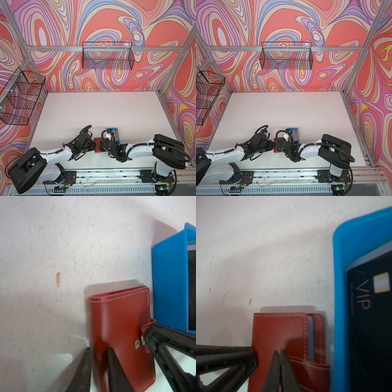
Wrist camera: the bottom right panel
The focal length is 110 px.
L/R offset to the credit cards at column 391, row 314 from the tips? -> right 65 mm
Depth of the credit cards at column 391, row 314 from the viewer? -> 63 mm
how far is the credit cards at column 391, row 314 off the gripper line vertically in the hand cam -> up 49 mm
